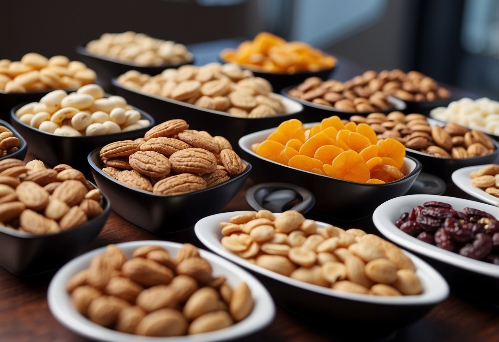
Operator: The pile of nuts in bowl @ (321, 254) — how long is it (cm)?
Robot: 13.8
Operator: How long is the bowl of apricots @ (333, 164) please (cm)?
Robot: 14.8
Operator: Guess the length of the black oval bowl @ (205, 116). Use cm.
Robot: 18.0
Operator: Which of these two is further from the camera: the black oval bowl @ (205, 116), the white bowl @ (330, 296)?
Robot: black oval bowl
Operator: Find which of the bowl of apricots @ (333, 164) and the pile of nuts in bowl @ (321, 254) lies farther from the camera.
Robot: bowl of apricots
